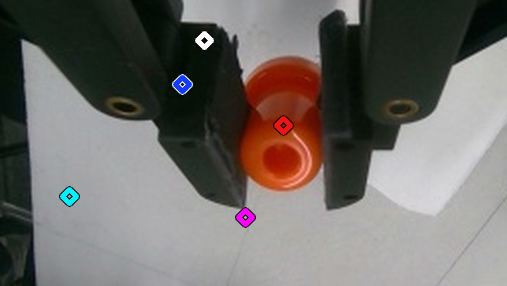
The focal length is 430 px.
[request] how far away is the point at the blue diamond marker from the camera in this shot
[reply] 0.083 meters
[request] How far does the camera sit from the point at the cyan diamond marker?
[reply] 0.227 meters
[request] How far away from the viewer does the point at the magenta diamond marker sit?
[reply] 0.201 meters
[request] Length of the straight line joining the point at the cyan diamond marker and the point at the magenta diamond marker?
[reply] 0.090 meters
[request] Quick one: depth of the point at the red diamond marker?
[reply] 0.095 meters
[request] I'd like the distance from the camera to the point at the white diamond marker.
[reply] 0.086 meters
